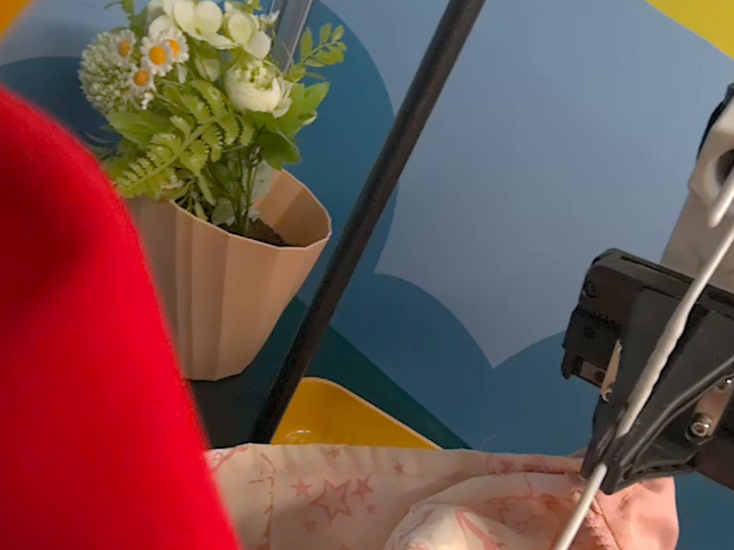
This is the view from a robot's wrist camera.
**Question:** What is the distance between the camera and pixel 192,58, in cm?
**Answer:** Somewhere near 45.5 centimeters.

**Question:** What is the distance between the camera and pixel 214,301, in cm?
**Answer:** Somewhere near 55.9 centimeters.

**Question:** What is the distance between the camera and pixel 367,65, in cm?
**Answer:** Somewhere near 76.7 centimeters.

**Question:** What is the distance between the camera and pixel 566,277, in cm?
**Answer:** Somewhere near 71.8 centimeters.

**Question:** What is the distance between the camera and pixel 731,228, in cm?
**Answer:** Somewhere near 20.5 centimeters.

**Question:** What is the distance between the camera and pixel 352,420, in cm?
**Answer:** Somewhere near 63.5 centimeters.

